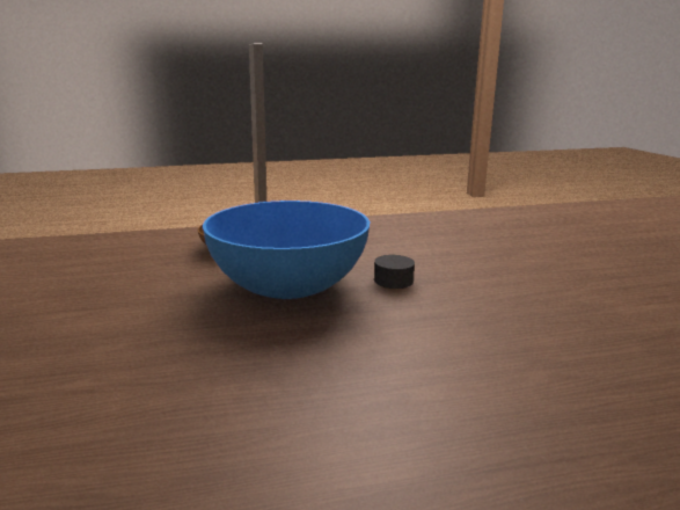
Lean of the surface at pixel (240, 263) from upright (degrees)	17
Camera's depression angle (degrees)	20
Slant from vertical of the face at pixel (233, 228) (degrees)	18
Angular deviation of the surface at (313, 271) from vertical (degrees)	21
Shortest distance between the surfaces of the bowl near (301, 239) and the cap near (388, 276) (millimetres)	21
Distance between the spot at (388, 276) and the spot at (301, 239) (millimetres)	119
